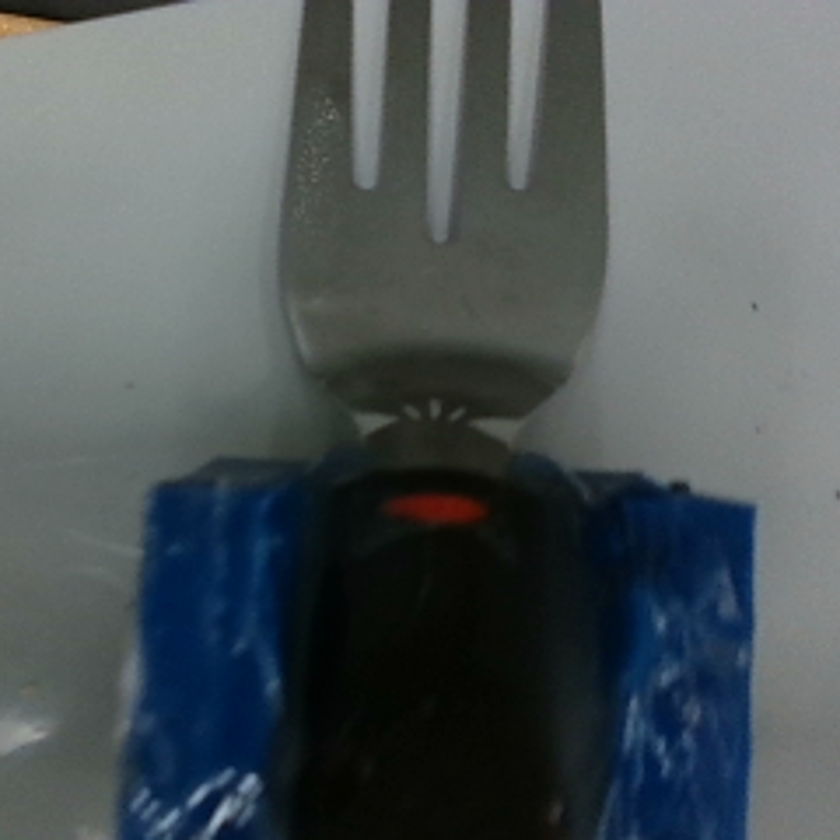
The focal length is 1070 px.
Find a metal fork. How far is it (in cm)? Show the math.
Pixel: (435, 337)
Opposite edges: (285, 234), (603, 234)
Apparent size = 603 − 285 = 318 px
True size ≈ 4.2 cm
Depth = focal length × true size / apparent size = 1070 × 4.2 / 318 = 14.1 cm
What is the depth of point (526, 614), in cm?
8.7
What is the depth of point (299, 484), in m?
0.096
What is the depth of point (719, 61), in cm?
14.9
